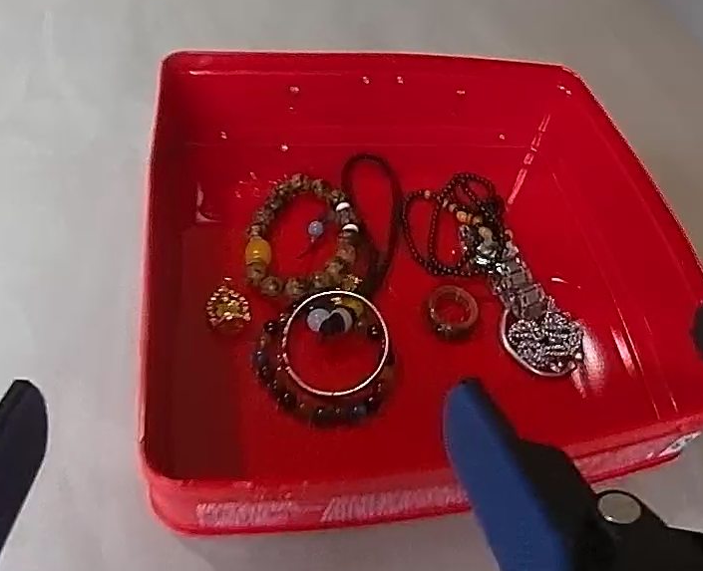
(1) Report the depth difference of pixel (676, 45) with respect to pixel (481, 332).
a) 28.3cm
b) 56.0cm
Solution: a)
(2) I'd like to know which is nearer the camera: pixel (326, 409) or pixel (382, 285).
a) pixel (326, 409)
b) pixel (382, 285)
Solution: a)
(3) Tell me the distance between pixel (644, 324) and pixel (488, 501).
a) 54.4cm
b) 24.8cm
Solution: b)
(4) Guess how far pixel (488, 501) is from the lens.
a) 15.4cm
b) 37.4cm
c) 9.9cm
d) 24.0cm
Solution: c)
